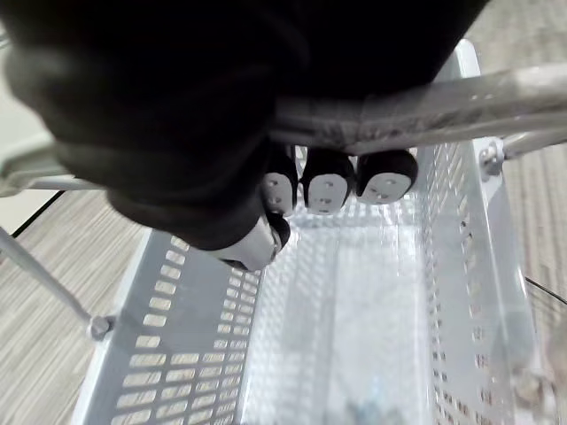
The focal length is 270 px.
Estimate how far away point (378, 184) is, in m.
0.087
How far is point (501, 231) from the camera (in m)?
0.122
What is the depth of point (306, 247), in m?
0.369
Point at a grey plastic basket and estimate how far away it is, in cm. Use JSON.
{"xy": [388, 316], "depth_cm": 30.6}
